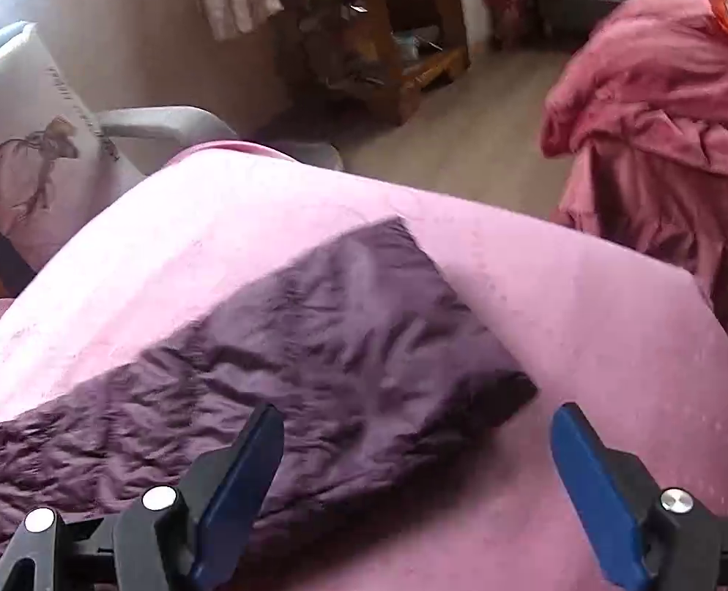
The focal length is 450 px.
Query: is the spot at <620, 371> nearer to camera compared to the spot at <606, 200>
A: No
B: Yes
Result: B
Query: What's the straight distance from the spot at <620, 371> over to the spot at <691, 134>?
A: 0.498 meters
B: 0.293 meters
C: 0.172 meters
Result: A
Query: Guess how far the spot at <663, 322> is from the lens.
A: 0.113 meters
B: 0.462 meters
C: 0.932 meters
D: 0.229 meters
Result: D
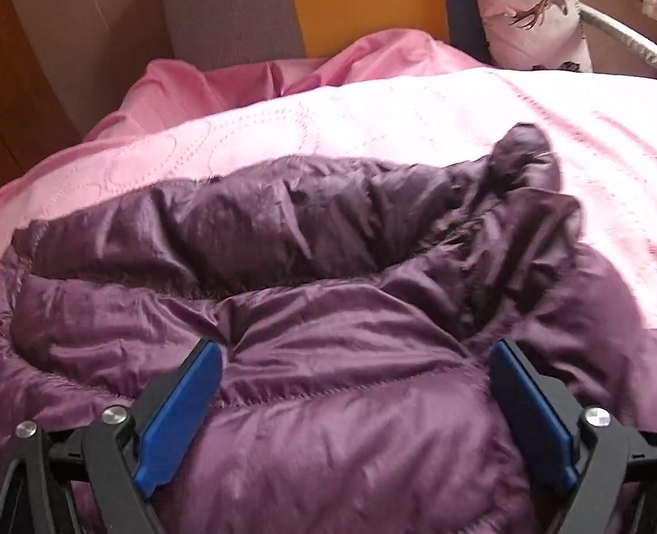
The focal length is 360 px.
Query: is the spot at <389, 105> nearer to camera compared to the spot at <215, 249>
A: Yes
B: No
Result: B
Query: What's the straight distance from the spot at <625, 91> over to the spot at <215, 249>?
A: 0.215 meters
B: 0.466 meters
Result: B
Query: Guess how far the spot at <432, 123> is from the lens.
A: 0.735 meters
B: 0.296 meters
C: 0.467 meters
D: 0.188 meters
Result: B
